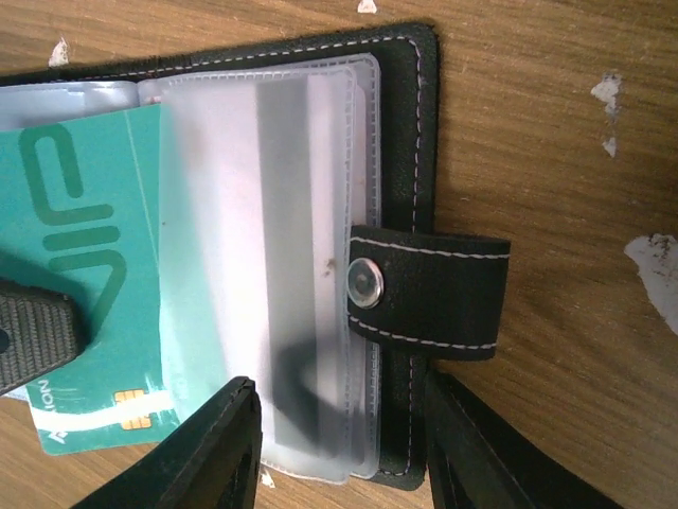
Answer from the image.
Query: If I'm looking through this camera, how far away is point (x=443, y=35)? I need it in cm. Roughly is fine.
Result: about 8cm
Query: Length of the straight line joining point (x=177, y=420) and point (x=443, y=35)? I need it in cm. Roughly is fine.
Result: about 12cm
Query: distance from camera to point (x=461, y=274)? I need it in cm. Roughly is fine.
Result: about 7cm
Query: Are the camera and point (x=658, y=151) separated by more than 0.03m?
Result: yep
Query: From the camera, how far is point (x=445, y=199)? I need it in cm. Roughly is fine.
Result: about 9cm
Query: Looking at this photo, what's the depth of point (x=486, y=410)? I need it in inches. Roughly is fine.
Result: about 3in
